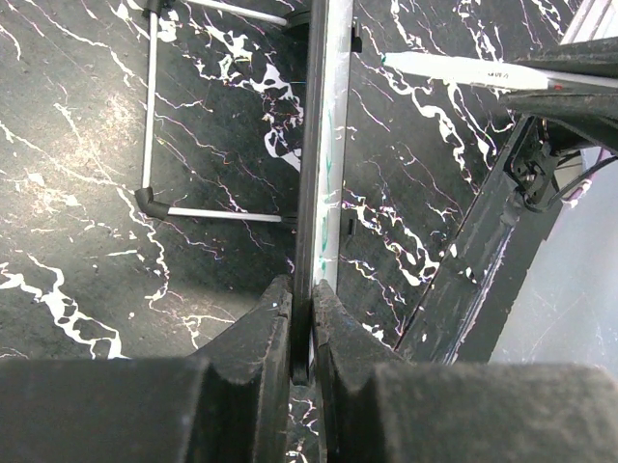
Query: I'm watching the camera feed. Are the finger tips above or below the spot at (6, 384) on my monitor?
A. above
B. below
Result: A.
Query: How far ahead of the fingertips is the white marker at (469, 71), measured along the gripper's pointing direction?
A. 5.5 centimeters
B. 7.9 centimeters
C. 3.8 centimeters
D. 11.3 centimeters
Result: B.
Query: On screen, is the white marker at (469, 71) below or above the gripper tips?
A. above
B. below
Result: A.
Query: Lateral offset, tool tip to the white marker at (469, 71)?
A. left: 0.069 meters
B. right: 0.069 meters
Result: B.
